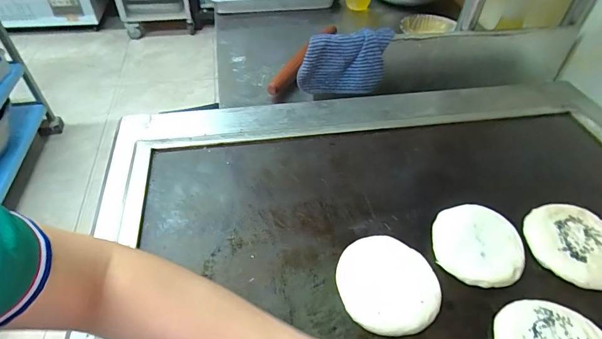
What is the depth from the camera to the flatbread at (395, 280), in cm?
43.4
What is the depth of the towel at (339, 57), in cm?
73.7
